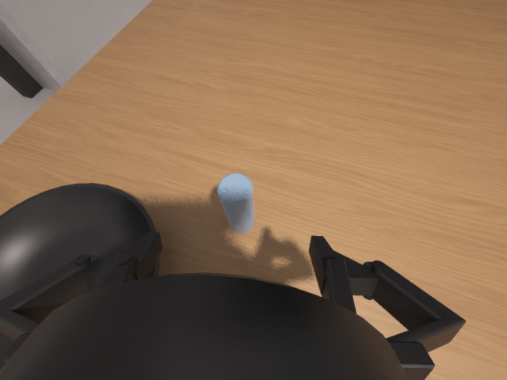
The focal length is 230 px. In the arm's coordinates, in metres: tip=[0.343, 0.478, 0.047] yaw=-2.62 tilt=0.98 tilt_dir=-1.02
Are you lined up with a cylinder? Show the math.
Cylinder: pixel (238, 201)
Where the gripper would land if lowered vertically: (245, 267)
Offset right in the image ≈ -0.002 m
Offset up in the image ≈ 0.027 m
Image right, in the arm's axes = (cos(yaw), sin(yaw)) = (cos(-2.62), sin(-2.62)) = (-0.867, -0.498)
Image up, in the arm's axes = (-sin(yaw), cos(yaw)) = (0.498, -0.867)
Move = offset right × image right + offset up × image up = -0.002 × (-0.867, -0.498) + 0.027 × (0.498, -0.867) = (0.015, -0.022) m
New position = tip + move = (0.343, 0.478) + (0.015, -0.022) = (0.358, 0.456) m
Length of the move = √(0.015² + (-0.022)²) = 0.027 m
Lined up (within 0.02 m)? 0.027 ≥ 0.02, so no
